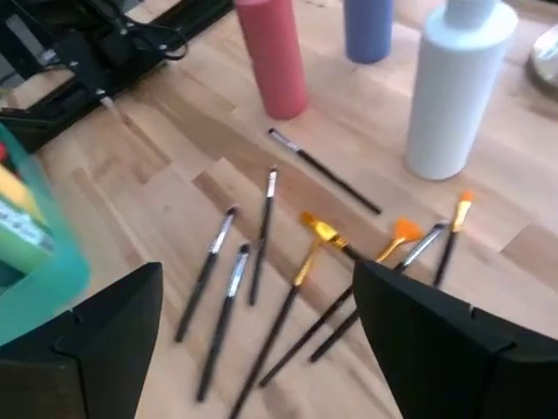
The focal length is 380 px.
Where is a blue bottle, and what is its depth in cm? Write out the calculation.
Location: (365, 22)
Edges: (345, 32), (391, 32)
Size in the image = 391 - 345 = 46 px
Real size ~ 4.6 cm
Distance from the camera = focal length * real size / size in the image = 380 * 4.6 / 46 = 38.0 cm
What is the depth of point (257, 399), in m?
0.274
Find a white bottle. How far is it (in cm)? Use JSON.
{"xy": [471, 25], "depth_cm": 21.5}
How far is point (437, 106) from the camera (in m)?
0.259
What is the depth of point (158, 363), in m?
0.310
